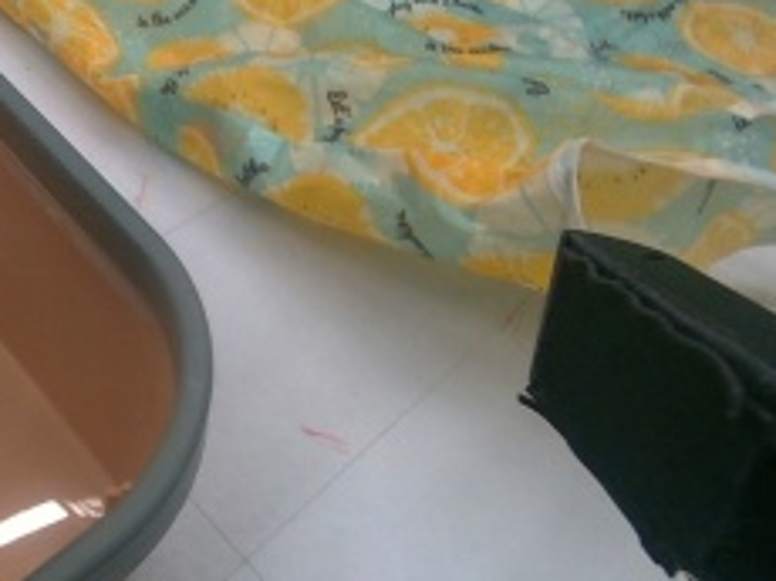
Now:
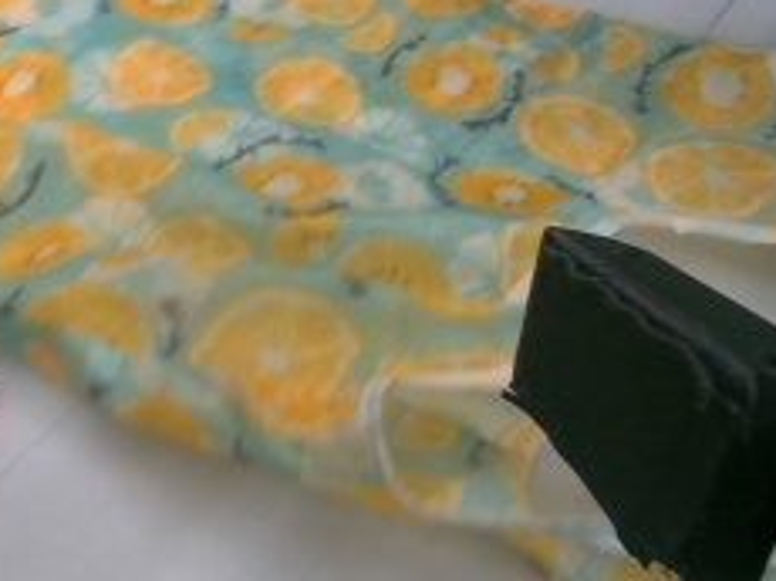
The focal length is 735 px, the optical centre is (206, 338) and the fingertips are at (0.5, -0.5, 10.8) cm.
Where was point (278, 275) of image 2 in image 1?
[452, 74]
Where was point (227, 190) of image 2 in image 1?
[387, 25]
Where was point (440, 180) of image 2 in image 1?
[598, 55]
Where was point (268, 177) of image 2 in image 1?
[424, 28]
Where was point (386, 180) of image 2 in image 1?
[547, 41]
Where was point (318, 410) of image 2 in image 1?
[497, 179]
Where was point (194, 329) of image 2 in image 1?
[359, 120]
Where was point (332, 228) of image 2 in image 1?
[496, 64]
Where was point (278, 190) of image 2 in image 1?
[435, 37]
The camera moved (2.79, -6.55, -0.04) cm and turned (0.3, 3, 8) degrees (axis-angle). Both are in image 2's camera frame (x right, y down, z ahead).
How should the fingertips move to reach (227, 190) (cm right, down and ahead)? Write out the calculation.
In image 1: (387, 25)
Lens distortion: small
Corrected for the turn = (387, 25) rotated by (-0.3, -3, -8) degrees = (302, 13)
Parallax in y = 13 - 190 = -177 px
Pixels from centre = 13 - 338 = -325 px
Depth = (focal length * move down - pixels from centre * move ahead) / parallax = (735 * (-6.55) - (-325) * (-0.04)) / (-177) = (-4814.25 - 13) / (-177) = -4827.25 / (-177) = 27.3 cm
Right of the camera = (x - centre x) * depth / focal length = (227 - 206) * 27.3 / 735 = 0.8 cm
Down from the camera = (y - centre y) * depth / focal length = (190 - 338) * 27.3 / 735 = -5.5 cm
Offset = (right, down, depth) - fingertips = (0.8, -5.5, 27.3) - (0.5, -0.5, 10.8) = (0.3, -5.0, 16.5) cm
Between the fingers? no
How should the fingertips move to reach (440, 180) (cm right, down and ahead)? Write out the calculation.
In image 1: (598, 55)
Lens distortion: small
Corrected for the turn = (598, 55) rotated by (-0.3, -3, -8) degrees = (508, 18)
Parallax in y = 18 - 180 = -162 px
Pixels from centre = 18 - 338 = -320 px
Depth = (focal length * move down - pixels from centre * move ahead) / parallax = (735 * (-6.55) - (-320) * (-0.04)) / (-162) = (-4814.25 - 12.8) / (-162) = -4827.05 / (-162) = 29.8 cm
Right of the camera = (x - centre x) * depth / focal length = (440 - 206) * 29.8 / 735 = 9.5 cm
Down from the camera = (y - centre y) * depth / focal length = (180 - 338) * 29.8 / 735 = -6.4 cm
Offset = (right, down, depth) - fingertips = (9.5, -6.4, 29.8) - (0.5, -0.5, 10.8) = (9.0, -5.9, 19.0) cm
Between the fingers? no
